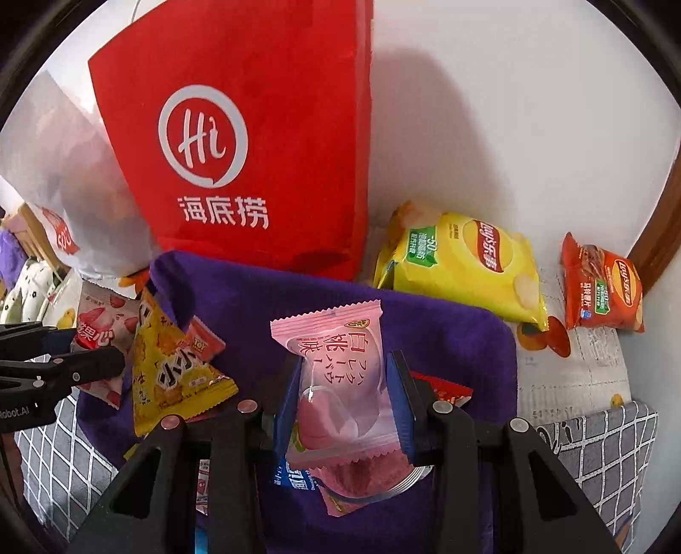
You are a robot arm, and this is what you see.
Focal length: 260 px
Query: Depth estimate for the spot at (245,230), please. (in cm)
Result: approximately 20.1 cm
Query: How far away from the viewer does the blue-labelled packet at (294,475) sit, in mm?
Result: approximately 137 mm
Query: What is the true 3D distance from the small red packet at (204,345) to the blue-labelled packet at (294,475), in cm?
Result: approximately 12.1 cm
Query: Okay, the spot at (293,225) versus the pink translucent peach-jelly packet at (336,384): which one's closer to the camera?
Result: the pink translucent peach-jelly packet at (336,384)
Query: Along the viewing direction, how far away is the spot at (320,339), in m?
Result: approximately 0.114 m
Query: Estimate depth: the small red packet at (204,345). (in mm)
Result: approximately 188 mm
